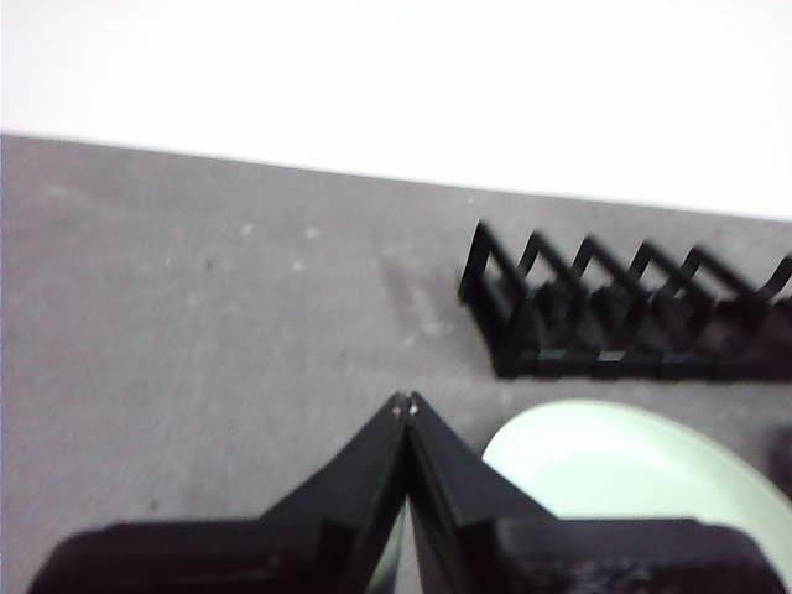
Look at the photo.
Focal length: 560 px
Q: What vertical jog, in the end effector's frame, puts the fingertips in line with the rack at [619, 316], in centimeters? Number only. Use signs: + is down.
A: 10.3
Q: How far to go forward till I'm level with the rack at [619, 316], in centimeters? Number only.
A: 31.0
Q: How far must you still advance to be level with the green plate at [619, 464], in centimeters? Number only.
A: 18.2
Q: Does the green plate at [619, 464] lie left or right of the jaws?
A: right
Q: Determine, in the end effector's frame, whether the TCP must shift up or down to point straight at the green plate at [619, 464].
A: down
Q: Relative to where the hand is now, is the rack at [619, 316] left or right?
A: right
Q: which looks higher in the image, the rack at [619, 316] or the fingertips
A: the rack at [619, 316]
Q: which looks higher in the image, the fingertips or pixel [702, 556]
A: the fingertips
